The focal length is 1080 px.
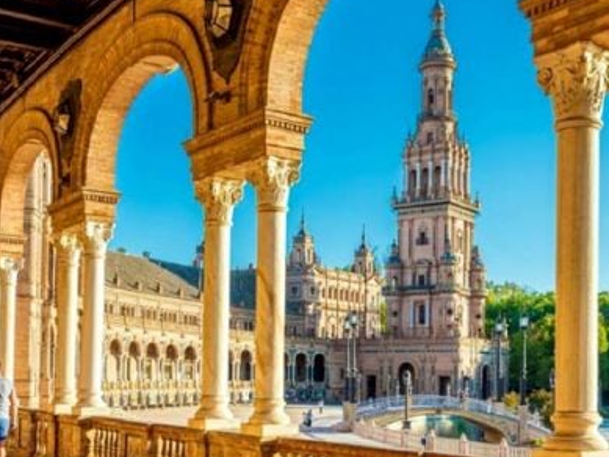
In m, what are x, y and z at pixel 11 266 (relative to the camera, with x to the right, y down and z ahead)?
(-5.51, 0.73, 20.42)

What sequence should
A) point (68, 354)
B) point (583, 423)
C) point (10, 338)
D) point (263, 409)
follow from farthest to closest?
point (10, 338), point (68, 354), point (263, 409), point (583, 423)

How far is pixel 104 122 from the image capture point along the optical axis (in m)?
15.5

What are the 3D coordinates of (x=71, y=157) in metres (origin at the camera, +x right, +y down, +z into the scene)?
(-3.52, -1.07, 16.38)

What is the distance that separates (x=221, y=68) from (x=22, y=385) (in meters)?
17.9

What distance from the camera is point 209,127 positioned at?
12088 mm

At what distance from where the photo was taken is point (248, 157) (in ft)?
37.1

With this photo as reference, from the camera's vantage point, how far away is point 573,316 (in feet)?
23.9

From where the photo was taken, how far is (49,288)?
67469 millimetres

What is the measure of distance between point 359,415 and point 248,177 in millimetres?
59061

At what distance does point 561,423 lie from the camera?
7.21 m

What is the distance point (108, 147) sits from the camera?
15.8 m

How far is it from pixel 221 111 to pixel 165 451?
13.2 feet

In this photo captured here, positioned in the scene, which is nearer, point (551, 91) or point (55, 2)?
point (551, 91)

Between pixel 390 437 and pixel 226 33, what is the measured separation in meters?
43.8

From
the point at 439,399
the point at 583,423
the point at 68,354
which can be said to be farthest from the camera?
the point at 439,399

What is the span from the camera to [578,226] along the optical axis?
7399mm

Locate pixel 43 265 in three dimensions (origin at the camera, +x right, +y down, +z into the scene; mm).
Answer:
(-14824, 2097, 61528)

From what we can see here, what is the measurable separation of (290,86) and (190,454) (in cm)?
415

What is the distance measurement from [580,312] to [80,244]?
33.9 feet

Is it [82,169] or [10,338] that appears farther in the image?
[10,338]

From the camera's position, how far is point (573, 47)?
7.43 m
